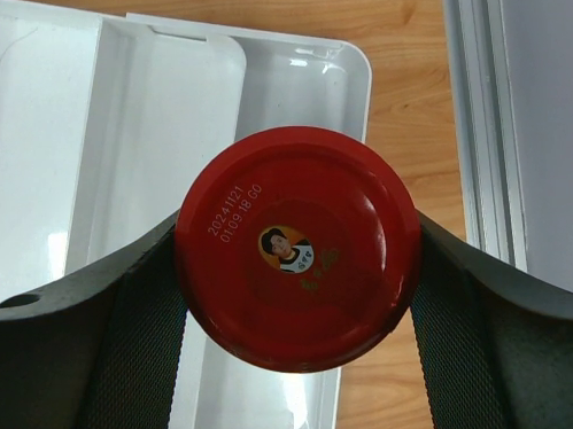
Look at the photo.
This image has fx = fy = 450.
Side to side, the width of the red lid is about 6.2 centimetres.
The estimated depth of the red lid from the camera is 11.3 centimetres.
